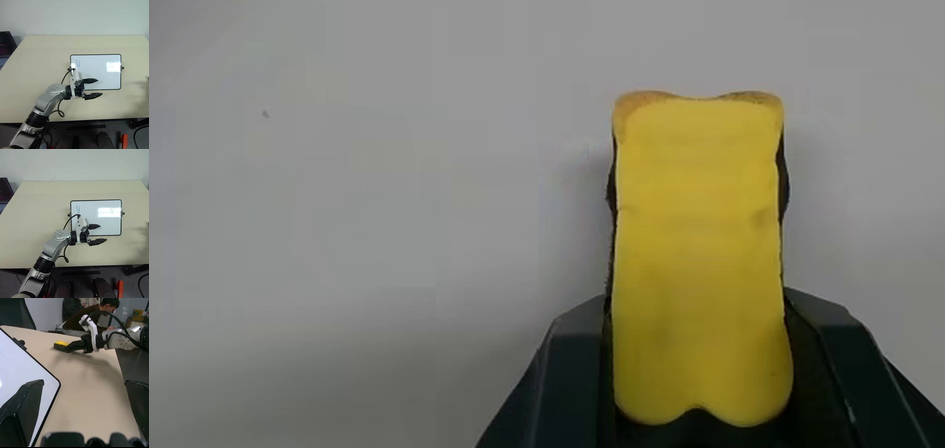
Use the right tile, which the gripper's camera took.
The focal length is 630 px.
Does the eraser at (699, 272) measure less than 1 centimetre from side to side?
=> No.
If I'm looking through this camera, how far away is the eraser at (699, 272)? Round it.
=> 9 centimetres.
